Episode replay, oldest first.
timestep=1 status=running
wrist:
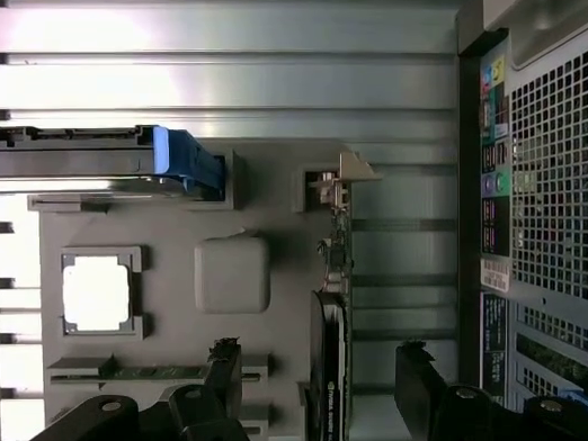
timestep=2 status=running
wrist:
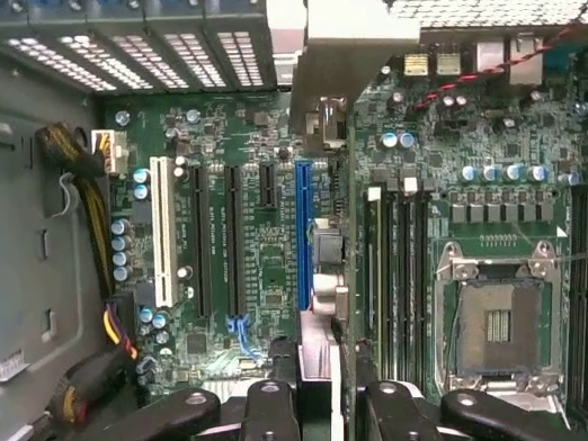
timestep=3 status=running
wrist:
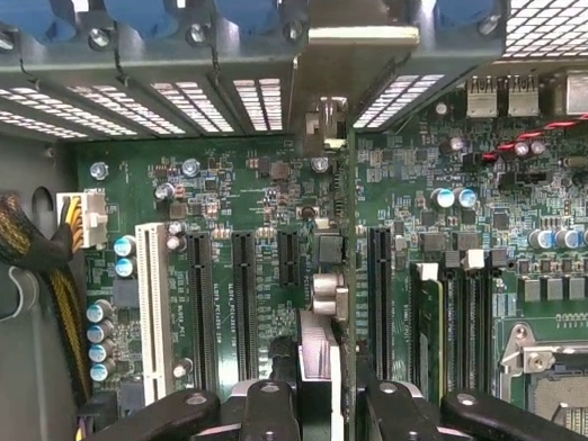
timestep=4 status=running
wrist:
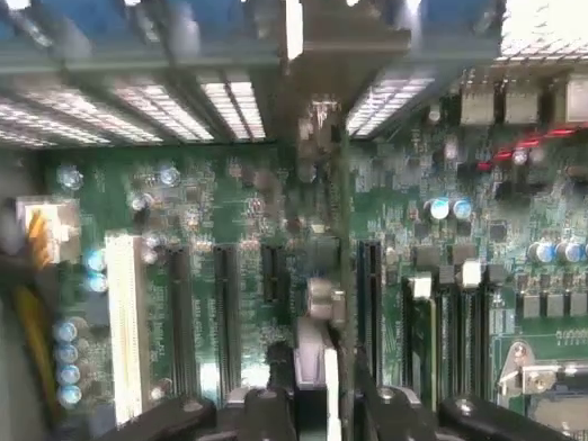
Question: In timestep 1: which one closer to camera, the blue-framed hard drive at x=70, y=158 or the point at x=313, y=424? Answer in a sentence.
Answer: I'd say the blue-framed hard drive at x=70, y=158.

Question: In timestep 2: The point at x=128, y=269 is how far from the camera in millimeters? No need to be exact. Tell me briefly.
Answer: 260 mm.

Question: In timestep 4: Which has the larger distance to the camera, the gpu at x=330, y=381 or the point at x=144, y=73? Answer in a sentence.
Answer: The gpu at x=330, y=381 is farther.

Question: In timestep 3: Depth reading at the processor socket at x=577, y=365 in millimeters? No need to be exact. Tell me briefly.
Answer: Depth: 204 mm.

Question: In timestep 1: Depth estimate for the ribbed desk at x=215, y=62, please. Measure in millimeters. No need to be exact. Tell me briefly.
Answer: Looks like 312 mm.

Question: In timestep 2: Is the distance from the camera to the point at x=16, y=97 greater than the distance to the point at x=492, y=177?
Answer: Nope

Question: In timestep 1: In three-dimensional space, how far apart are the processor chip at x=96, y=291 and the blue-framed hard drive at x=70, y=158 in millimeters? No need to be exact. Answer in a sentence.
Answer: That's roughly 158 mm.

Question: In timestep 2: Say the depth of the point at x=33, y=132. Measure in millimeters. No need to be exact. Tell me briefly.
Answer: Estimated at 199 mm.

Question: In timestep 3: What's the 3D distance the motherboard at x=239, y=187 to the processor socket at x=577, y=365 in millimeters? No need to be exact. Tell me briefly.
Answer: About 178 mm apart.

